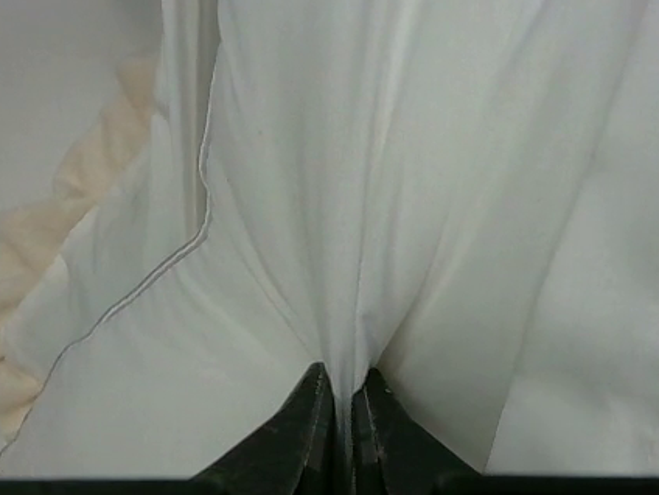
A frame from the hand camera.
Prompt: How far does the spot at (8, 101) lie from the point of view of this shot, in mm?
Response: About 345 mm

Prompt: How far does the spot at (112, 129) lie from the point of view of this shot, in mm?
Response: About 331 mm

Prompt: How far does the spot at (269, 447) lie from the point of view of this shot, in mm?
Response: About 91 mm

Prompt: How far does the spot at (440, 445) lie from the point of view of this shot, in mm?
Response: About 90 mm

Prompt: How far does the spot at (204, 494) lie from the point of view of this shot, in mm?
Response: About 40 mm

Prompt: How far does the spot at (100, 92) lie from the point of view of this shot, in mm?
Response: About 338 mm

